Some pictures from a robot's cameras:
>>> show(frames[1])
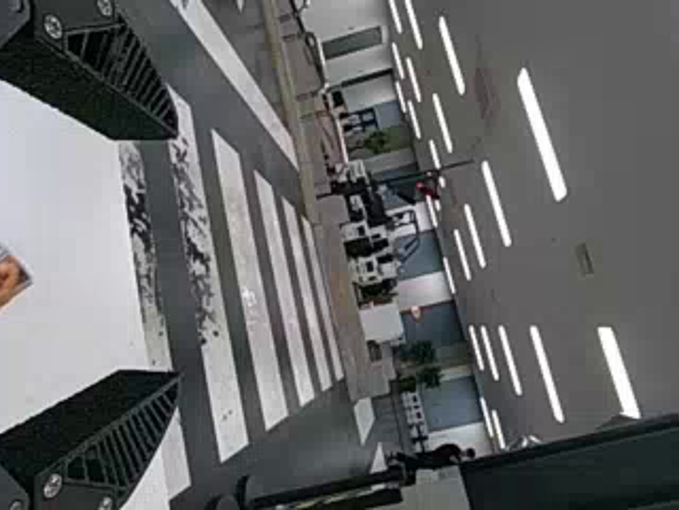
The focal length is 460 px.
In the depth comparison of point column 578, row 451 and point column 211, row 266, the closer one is point column 578, row 451.
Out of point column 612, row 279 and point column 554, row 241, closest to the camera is point column 612, row 279.
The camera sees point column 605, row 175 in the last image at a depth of 3.26 meters.
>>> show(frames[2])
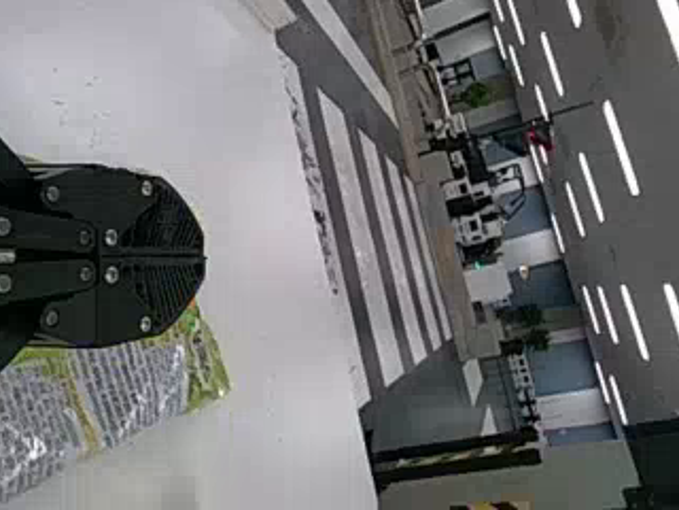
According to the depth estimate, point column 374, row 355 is 3.07 meters from the camera.
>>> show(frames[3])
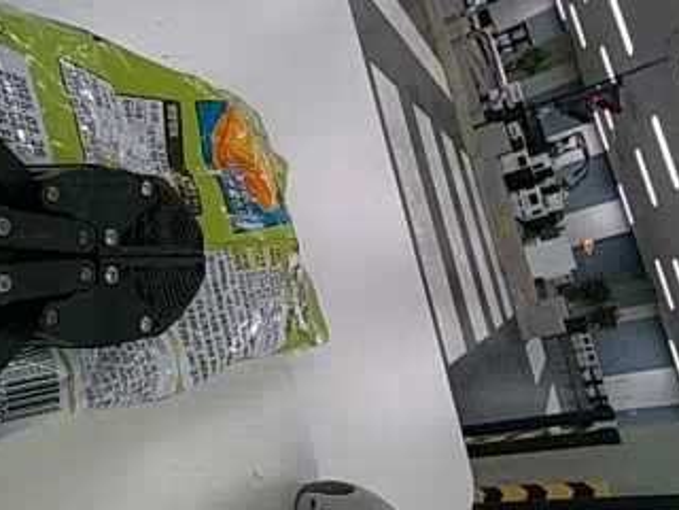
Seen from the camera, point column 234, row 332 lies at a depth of 0.23 meters.
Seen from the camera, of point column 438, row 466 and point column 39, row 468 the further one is point column 438, row 466.
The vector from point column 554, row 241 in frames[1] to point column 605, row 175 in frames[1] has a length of 1.45 meters.
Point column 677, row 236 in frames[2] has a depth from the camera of 4.79 meters.
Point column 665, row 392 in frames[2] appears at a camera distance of 6.79 meters.
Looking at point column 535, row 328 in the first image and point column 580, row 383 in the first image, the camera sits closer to point column 580, row 383 in the first image.
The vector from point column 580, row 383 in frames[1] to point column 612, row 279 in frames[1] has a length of 1.82 meters.
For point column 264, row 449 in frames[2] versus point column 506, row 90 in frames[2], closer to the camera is point column 264, row 449 in frames[2].
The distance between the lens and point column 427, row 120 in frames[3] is 4.62 meters.
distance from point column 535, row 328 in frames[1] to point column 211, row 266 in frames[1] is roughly 4.82 meters
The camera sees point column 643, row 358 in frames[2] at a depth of 7.59 meters.
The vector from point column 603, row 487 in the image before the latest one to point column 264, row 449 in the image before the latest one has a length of 2.27 meters.
